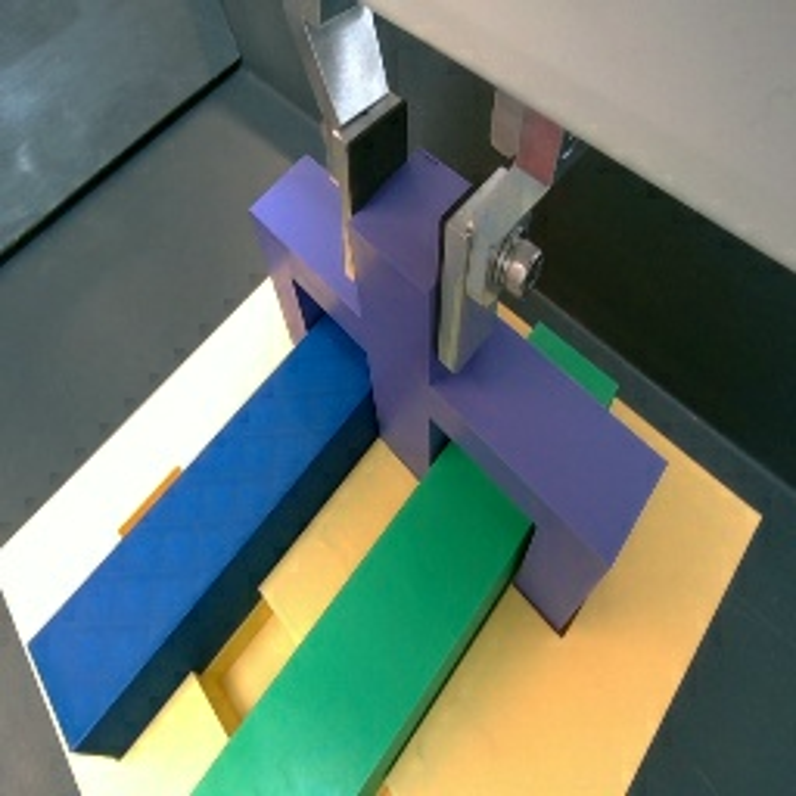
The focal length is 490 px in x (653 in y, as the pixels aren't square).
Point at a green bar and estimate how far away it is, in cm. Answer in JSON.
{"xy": [337, 719], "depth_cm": 14.9}
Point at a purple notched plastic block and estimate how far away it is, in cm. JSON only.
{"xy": [586, 483], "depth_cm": 13.5}
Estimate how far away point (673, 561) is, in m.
0.185
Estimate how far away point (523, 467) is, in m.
0.138
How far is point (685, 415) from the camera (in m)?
0.265
